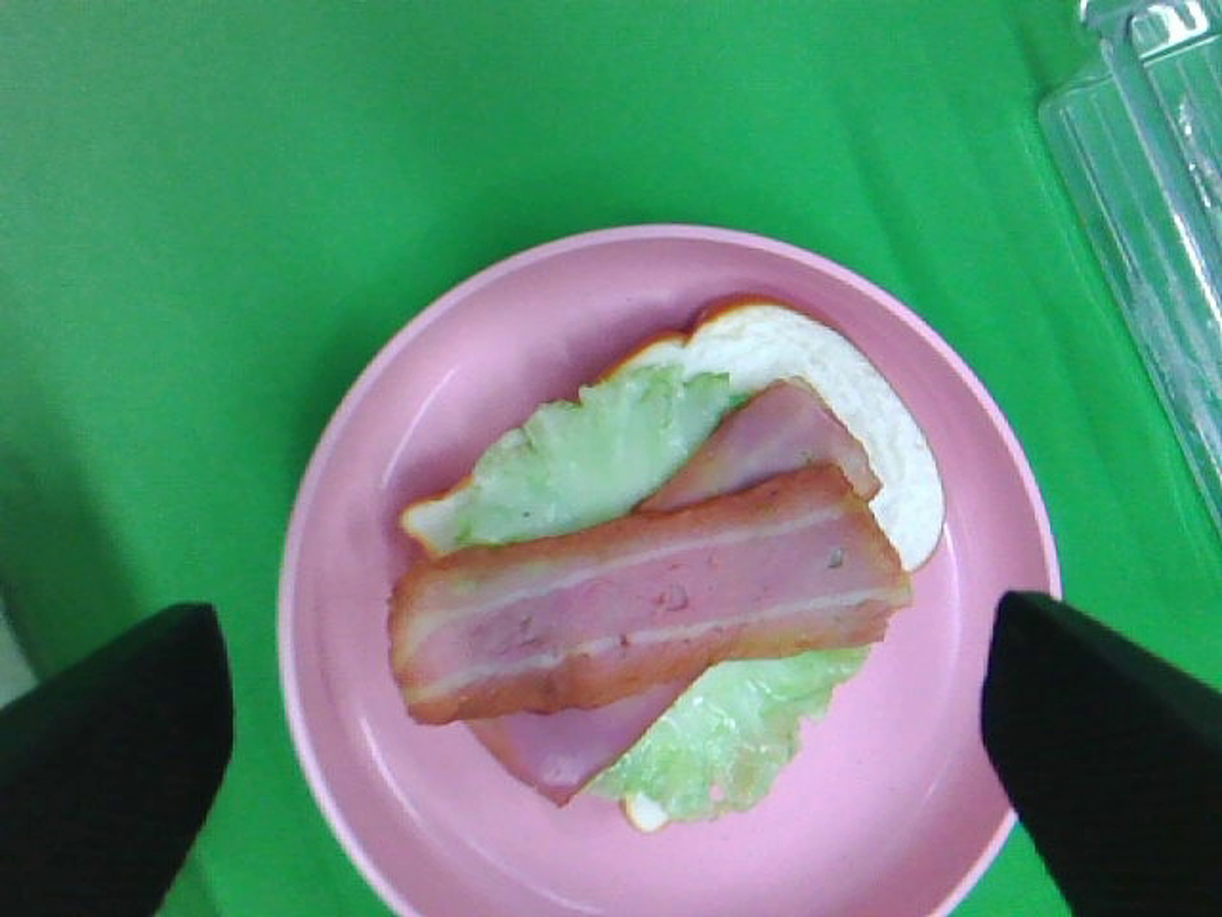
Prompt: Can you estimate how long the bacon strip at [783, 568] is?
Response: 0.134 meters.

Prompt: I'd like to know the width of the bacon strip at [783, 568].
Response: Roughly 0.043 meters.

